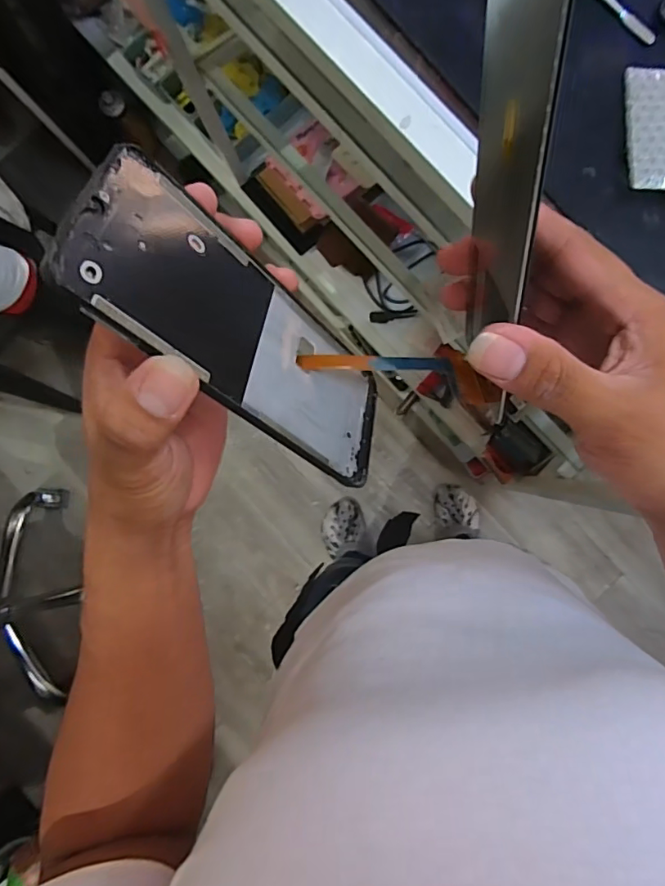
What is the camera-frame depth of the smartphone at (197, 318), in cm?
22.1
